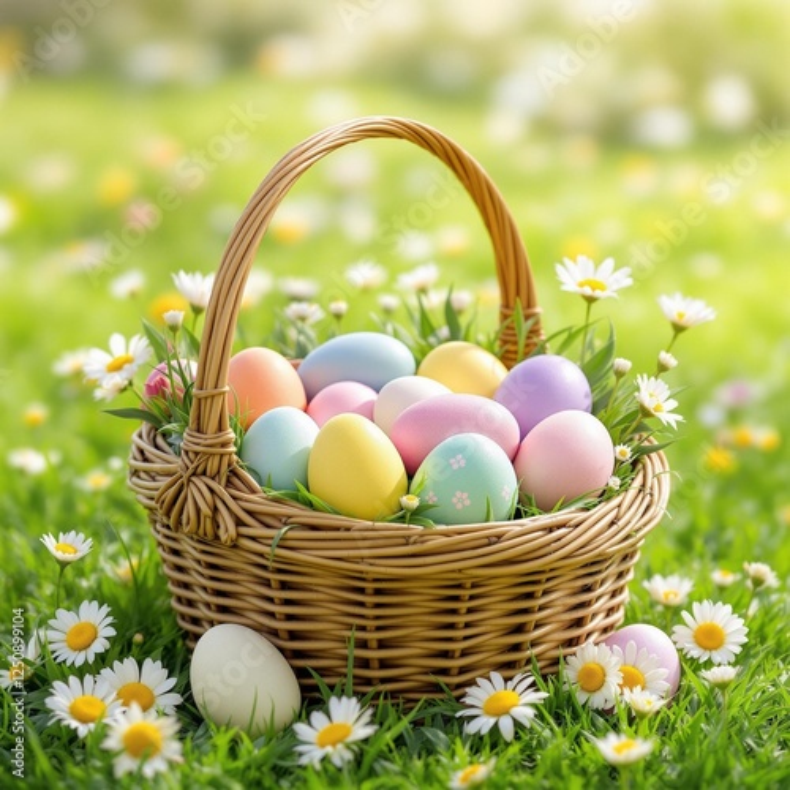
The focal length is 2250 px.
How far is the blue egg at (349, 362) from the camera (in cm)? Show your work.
Endpoints: (297, 371), (413, 356)
Actual size ≈ 5.6 cm
Apparent size = √((413 − 297)² + (371 − 356)²) = 117 px
Depth = focal length × actual size ÷ apparent size = 2250 × 5.6 ÷ 117 = 107.7 cm
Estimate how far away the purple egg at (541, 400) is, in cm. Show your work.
Endpoints: (499, 403), (581, 369)
Actual size ≈ 4.1 cm
Apparent size = √((581 − 499)² + (403 − 369)²) = 89 px
Depth = focal length × actual size ÷ apparent size = 2250 × 4.1 ÷ 89 = 103.7 cm
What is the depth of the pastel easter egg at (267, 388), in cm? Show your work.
Endpoints: (228, 406), (301, 381)
Actual size ≈ 3.6 cm
Apparent size = √((301 − 228)² + (406 − 381)²) = 77 px
Depth = focal length × actual size ÷ apparent size = 2250 × 3.6 ÷ 77 = 105.2 cm
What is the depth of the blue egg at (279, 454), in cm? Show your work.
Endpoints: (280, 407), (280, 491)
Actual size ≈ 3.7 cm
Apparent size = 491 − 407 = 84 px
Depth = focal length × actual size ÷ apparent size = 2250 × 3.7 ÷ 84 = 99.1 cm
